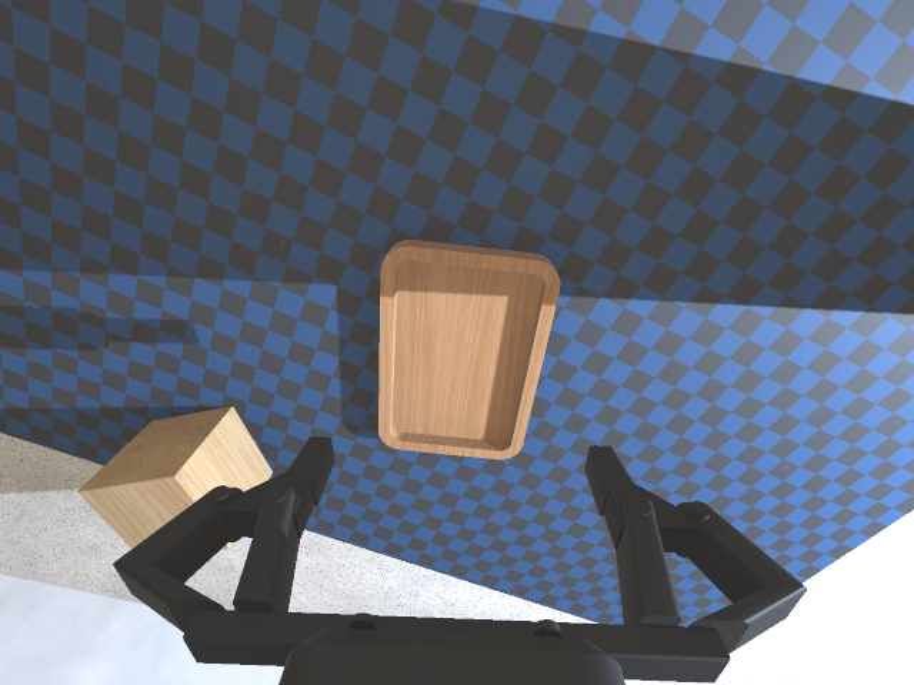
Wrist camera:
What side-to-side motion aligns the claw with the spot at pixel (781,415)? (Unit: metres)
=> 0.166 to the right
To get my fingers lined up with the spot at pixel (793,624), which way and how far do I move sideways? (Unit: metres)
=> 0.246 to the right
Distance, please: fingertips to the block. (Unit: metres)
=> 0.137
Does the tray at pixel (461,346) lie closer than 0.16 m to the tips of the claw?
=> Yes
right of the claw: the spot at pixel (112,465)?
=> No
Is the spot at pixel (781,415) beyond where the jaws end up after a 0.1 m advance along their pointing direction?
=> No
